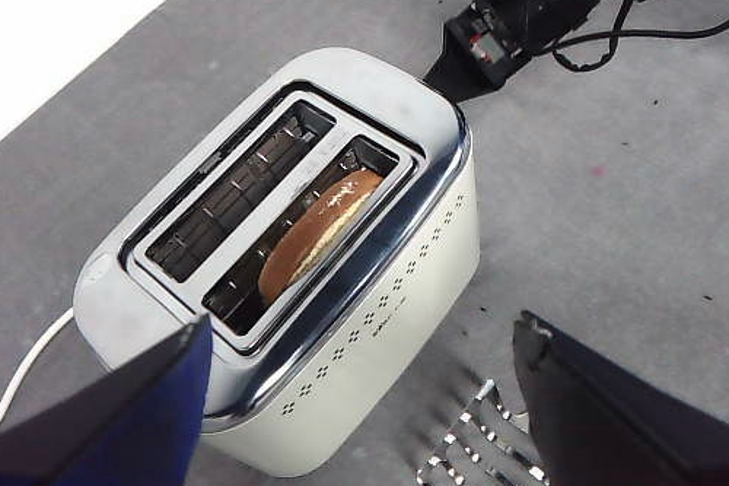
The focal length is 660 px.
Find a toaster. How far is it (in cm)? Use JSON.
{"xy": [302, 365], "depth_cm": 35.0}
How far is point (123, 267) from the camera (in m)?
0.40
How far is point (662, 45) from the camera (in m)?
0.62
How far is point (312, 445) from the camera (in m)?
0.43
